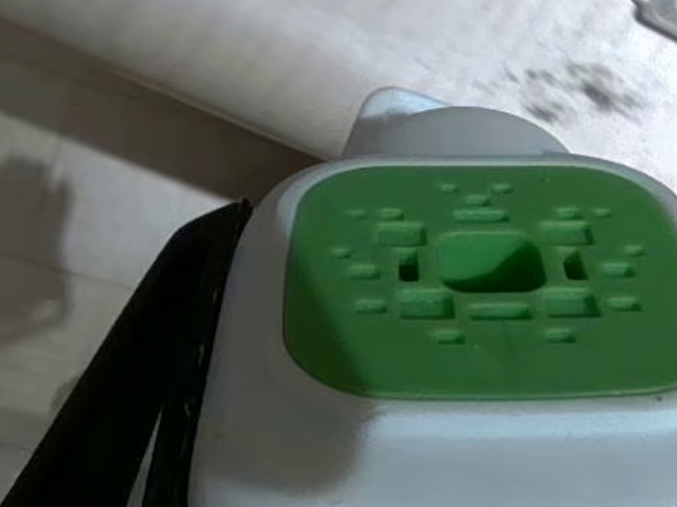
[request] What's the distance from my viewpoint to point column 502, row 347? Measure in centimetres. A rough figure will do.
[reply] That's 8 cm.
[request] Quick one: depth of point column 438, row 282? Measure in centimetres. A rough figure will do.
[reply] 8 cm.
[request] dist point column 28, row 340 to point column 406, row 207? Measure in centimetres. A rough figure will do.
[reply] Estimated: 104 cm.
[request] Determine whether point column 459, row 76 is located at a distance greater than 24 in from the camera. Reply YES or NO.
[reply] NO.
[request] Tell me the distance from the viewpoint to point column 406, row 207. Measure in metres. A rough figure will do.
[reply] That's 0.09 m.
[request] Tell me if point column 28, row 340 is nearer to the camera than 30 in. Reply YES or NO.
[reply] NO.
